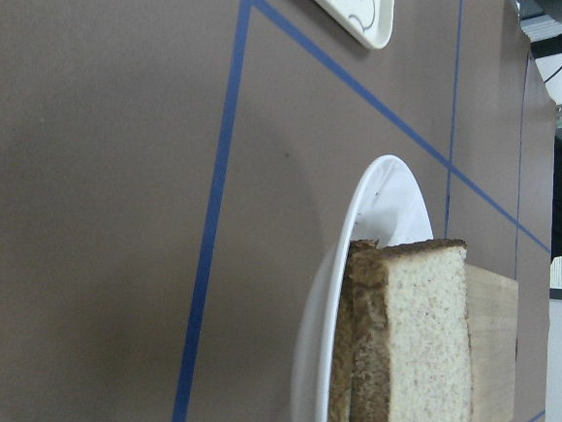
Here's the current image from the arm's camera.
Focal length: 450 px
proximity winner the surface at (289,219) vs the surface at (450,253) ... The surface at (450,253).
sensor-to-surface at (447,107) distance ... 23 in.
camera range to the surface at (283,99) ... 13 in.
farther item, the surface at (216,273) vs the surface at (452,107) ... The surface at (452,107).
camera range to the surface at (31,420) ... 7 in.
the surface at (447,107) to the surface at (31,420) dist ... 22 in.
